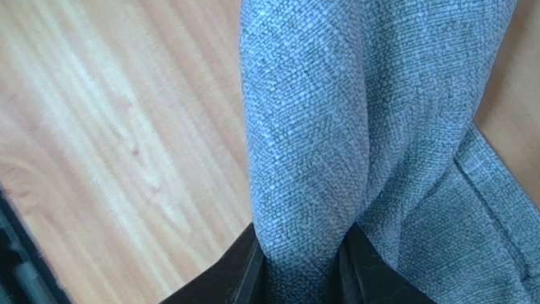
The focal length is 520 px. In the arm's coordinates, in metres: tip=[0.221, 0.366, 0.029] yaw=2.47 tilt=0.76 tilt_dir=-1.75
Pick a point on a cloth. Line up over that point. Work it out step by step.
Cloth: at (372, 67)
Going straight down, the gripper lands at: (318, 217)
Offset right in the image ≈ 0.025 m
Offset up in the image ≈ 0.047 m
Image right, in the arm's axes = (cos(yaw), sin(yaw)) = (cos(2.47), sin(2.47)) = (-0.783, 0.622)
Image up, in the arm's axes = (-sin(yaw), cos(yaw)) = (-0.622, -0.783)
Move = offset right × image right + offset up × image up = 0.025 × (-0.783, 0.622) + 0.047 × (-0.622, -0.783) = (-0.049, -0.021) m
Goal = tip + move = (0.221, 0.366) + (-0.049, -0.021) = (0.172, 0.345) m
Distance to move = √((-0.049)² + (-0.021)²) = 0.053 m
Already lined up (within 0.02 m)? 0.053 ≥ 0.02, so no
